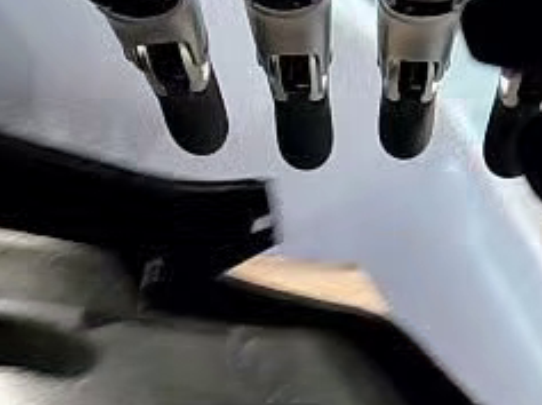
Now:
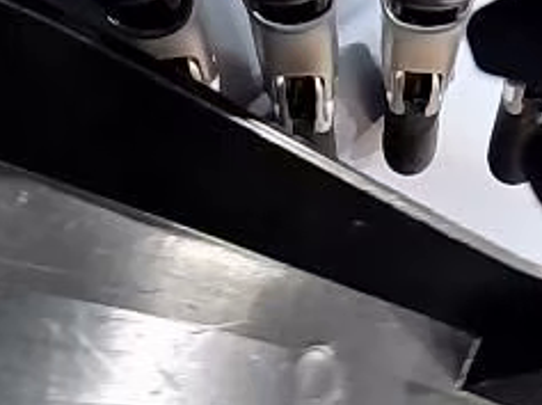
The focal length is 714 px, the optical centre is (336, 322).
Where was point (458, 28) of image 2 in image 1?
on the gripper
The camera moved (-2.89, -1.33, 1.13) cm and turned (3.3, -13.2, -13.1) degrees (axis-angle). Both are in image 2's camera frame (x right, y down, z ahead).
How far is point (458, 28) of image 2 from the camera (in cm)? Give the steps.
In image 1: it moves with the camera, so can't triangulate
Depth by eye ≈ 14.5 cm
